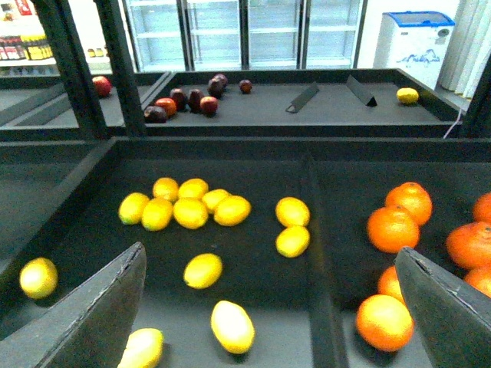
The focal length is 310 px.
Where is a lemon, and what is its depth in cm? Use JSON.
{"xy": [203, 270], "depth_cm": 56.2}
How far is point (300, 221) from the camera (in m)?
0.660
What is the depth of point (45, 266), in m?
0.571
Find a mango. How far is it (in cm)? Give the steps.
Pixel: (232, 326)
Endpoints: (216, 304), (249, 350)
Span in the image = sqrt((249 - 216)^2 + (350 - 304)^2) = 57 px
True span: about 8.4 cm
Distance = focal length * true span / span in the image = 310 * 8.4 / 57 = 45.7 cm
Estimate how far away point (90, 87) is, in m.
0.903
